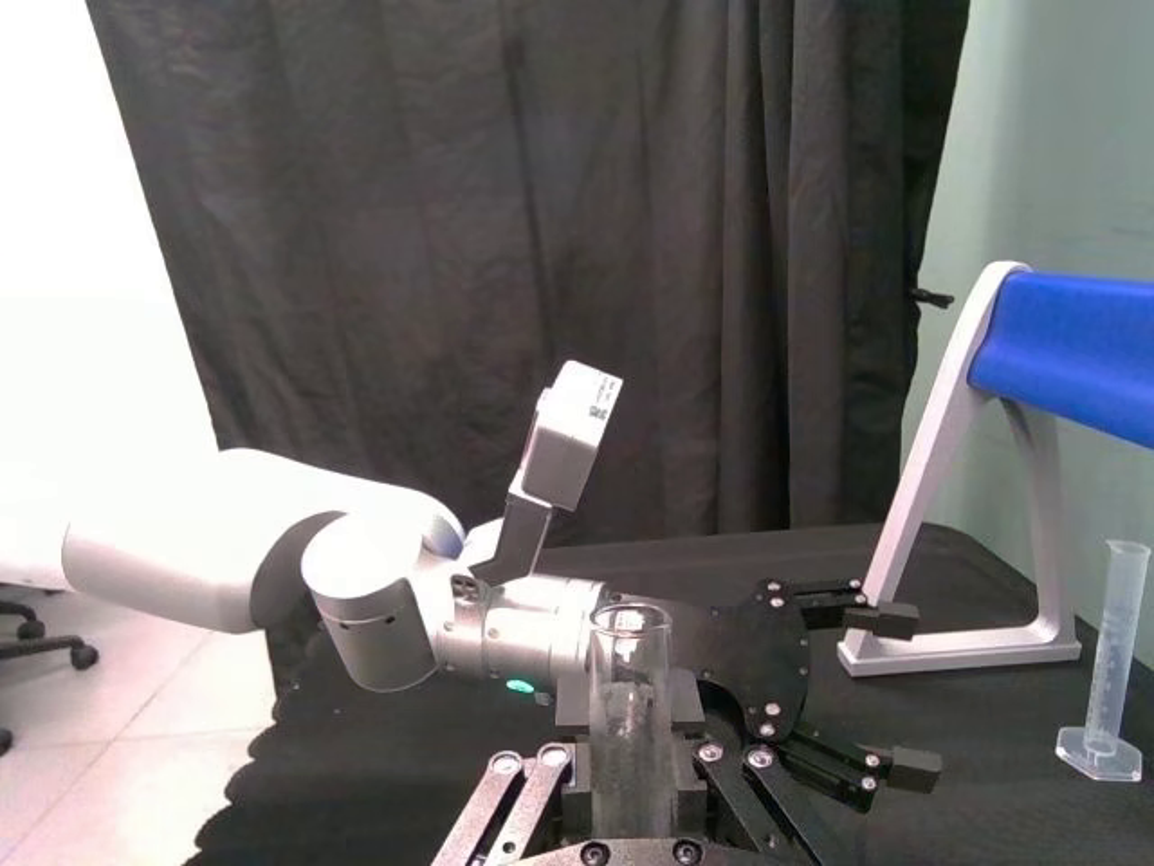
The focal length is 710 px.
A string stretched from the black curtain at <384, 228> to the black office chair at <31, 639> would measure 1618 millimeters.
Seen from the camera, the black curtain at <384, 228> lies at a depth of 1159 millimeters.
